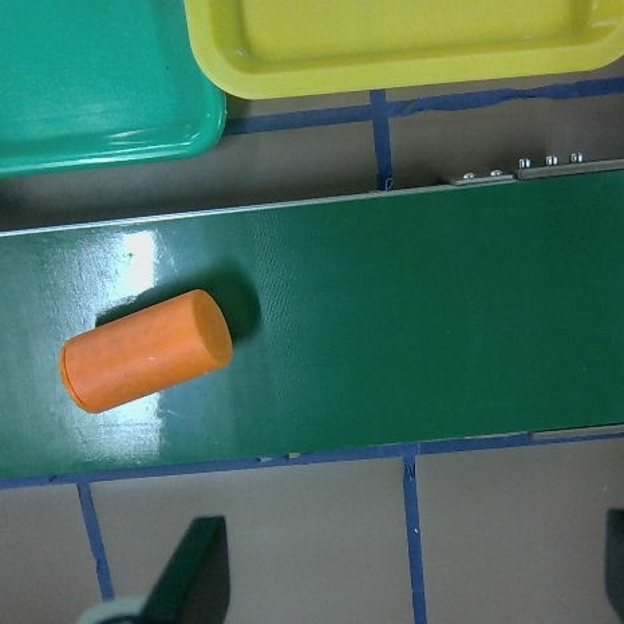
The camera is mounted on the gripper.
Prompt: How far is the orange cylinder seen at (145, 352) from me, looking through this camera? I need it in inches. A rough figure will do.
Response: 14 in

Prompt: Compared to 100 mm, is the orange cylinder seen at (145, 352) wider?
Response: No

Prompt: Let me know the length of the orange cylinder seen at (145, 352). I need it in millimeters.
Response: 96 mm

